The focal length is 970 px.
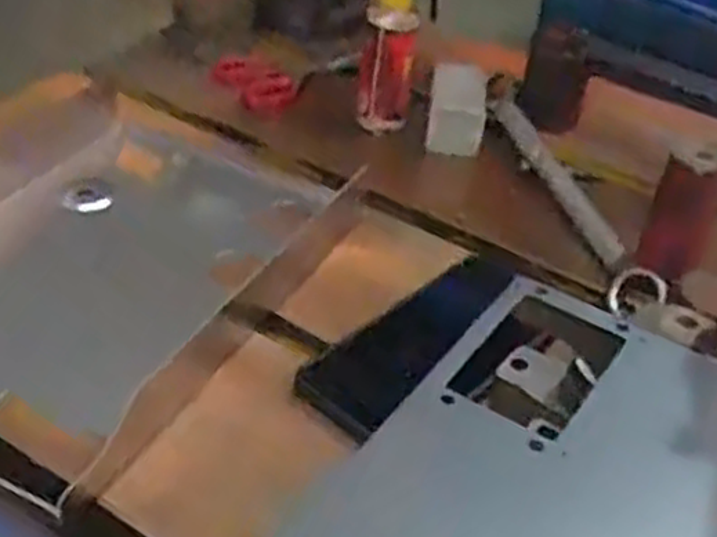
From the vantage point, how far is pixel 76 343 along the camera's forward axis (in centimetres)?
69.3

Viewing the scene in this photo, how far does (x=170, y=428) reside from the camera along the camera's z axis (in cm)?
50.5

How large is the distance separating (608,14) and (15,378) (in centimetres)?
79.4

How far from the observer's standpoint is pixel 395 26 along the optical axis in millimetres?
712

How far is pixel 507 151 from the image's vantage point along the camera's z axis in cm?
73.9

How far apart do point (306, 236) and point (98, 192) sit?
6.80 inches

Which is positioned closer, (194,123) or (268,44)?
(194,123)

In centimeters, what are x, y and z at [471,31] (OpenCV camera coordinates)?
(12.8, -26.8, 110.0)

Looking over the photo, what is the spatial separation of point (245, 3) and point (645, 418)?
64.2 centimetres

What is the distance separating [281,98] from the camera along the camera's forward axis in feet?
2.722

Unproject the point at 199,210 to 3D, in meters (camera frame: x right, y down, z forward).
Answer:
(-0.121, -0.044, 0.737)

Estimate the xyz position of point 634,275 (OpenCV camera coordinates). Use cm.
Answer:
(16.9, 0.4, 59.3)

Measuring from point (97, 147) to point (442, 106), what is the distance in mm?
258

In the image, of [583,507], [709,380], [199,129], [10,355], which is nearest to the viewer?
[583,507]

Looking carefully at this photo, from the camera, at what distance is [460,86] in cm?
78.3

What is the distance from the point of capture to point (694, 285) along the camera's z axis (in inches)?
21.47

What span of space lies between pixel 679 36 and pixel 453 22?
275mm

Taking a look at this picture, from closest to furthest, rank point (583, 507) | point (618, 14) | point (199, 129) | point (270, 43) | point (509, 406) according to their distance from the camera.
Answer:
point (583, 507)
point (509, 406)
point (199, 129)
point (270, 43)
point (618, 14)

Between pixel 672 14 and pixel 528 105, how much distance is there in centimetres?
44.6

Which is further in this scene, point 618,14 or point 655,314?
point 618,14

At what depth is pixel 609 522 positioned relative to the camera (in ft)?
1.062

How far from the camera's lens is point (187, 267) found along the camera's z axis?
73.8 cm

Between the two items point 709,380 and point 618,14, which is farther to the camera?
point 618,14
